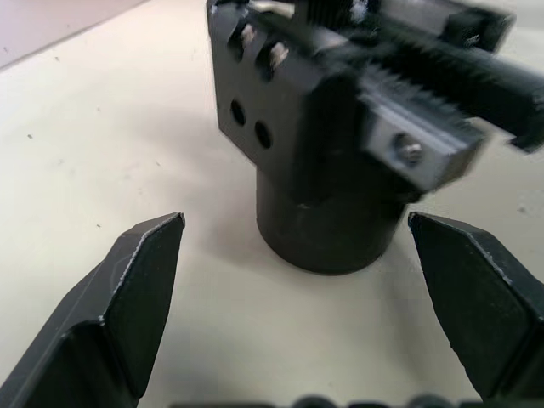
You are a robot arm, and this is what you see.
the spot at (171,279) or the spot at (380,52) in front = spot at (380,52)
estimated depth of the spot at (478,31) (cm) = 6.8
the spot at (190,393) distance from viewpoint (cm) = 7.9
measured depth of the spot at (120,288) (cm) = 6.2
